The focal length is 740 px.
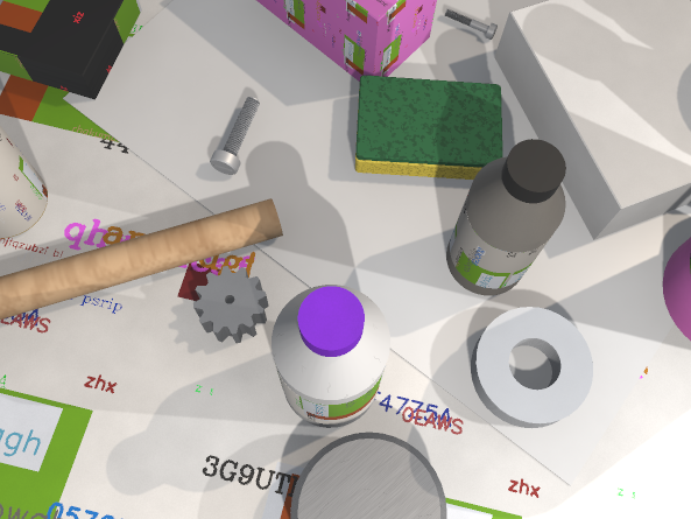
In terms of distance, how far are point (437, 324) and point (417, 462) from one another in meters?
0.097

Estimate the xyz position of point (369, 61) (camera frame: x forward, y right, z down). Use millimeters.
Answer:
(501, 17, -134)

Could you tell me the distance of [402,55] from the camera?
0.530 metres

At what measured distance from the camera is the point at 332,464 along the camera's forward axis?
0.405 metres

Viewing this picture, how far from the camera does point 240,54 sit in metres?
0.540

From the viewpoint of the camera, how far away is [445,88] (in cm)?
50.4

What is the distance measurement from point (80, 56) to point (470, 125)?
26.3 cm

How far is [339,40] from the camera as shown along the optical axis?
510mm

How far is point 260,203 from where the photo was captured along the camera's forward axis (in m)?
0.472

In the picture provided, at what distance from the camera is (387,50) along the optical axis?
1.646 feet

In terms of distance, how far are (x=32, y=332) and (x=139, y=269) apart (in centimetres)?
7.7

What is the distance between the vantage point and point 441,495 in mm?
402

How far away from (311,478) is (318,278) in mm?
132

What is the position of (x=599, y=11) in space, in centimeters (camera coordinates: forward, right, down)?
(49.8, 17.3, -16.9)
